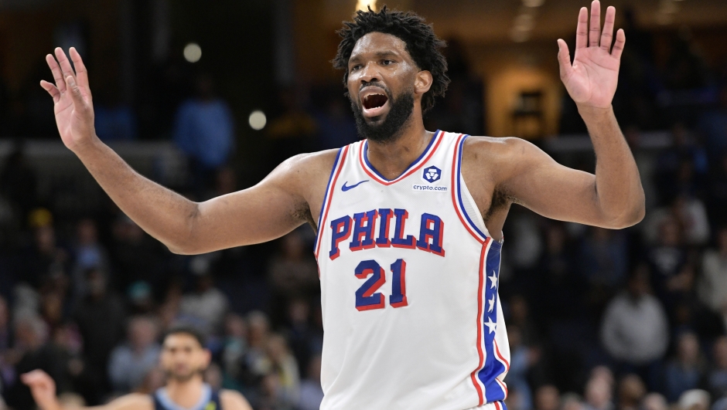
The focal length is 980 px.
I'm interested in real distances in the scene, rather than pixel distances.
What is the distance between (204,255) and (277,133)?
212 centimetres

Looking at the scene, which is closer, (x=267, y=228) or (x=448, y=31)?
(x=267, y=228)

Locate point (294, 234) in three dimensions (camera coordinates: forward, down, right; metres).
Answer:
(12.95, 0.39, -0.91)

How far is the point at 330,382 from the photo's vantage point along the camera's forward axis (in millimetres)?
3824

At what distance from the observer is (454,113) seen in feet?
47.2

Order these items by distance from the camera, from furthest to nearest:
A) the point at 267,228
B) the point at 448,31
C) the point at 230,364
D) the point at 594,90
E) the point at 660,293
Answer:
the point at 448,31 → the point at 660,293 → the point at 230,364 → the point at 267,228 → the point at 594,90

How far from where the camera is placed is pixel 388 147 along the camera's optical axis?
4.06 metres

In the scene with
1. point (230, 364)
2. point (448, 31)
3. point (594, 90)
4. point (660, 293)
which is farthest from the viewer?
point (448, 31)

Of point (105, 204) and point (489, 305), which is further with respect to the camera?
point (105, 204)

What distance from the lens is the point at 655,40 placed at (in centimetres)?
2073

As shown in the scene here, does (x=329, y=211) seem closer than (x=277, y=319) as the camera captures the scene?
Yes

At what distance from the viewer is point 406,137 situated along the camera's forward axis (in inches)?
159

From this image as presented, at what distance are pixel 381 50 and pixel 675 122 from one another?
13.4m

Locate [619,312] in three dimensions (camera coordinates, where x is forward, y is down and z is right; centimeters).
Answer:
(1298, 142, 338)

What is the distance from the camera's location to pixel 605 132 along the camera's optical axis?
347 cm

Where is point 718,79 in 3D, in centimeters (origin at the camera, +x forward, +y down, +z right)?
(1741, -223, 629)

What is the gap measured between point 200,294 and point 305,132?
3083 millimetres

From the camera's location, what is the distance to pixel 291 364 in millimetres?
10992

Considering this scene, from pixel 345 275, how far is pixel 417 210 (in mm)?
378

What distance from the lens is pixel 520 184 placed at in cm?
386

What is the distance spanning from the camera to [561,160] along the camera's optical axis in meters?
15.8

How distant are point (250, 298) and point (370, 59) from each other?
32.1 feet

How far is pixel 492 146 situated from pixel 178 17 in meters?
14.4
